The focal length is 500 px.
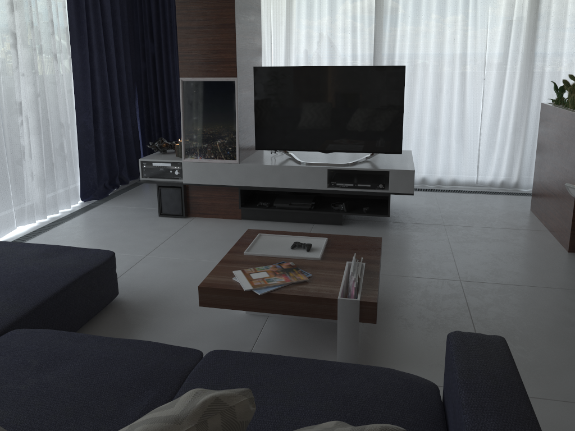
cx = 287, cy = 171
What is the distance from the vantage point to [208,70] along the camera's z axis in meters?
4.05

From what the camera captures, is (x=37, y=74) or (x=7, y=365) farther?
(x=37, y=74)

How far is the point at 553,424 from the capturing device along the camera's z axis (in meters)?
1.85

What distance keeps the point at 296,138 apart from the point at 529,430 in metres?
3.19

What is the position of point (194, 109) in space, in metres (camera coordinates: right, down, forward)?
(-0.78, -0.51, 4.12)

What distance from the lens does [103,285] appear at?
2.66m

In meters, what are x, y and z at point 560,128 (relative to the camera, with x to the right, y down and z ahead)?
(2.07, -0.33, 3.76)

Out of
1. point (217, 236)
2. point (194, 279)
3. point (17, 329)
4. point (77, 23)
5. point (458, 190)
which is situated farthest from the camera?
point (458, 190)

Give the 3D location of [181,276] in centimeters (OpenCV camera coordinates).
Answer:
(-67, 67, 316)

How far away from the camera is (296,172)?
158 inches

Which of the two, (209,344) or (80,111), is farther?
(80,111)

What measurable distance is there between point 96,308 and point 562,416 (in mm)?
2188

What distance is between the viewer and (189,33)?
13.2ft

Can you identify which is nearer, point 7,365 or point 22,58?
point 7,365

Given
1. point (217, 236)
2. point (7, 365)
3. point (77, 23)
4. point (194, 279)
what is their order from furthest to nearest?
point (77, 23) → point (217, 236) → point (194, 279) → point (7, 365)

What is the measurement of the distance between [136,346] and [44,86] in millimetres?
3139

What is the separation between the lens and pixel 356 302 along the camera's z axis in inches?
82.6

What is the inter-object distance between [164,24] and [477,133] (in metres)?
3.56

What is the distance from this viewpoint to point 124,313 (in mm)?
2699

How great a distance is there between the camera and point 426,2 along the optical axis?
4961mm

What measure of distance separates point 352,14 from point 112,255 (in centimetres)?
356

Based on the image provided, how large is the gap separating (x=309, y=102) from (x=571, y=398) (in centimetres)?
273

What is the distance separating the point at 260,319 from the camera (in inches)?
103
